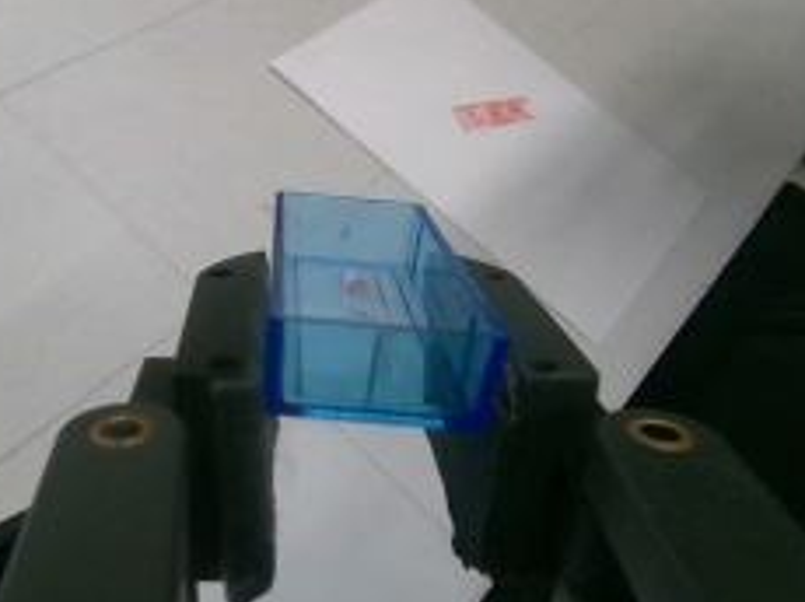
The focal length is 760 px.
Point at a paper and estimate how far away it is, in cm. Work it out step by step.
Position in the image: (561, 190)
Edges: (354, 14), (652, 269)
Span in pixels = sqrt((652 - 354)^2 + (269 - 14)^2) = 392 px
True span ≈ 14.6 cm
Distance from the camera = focal length * true span / span in pixels = 760 * 14.6 / 392 = 28.3 cm
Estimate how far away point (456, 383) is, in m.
0.087
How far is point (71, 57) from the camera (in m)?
0.239
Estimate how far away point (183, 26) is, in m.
0.259
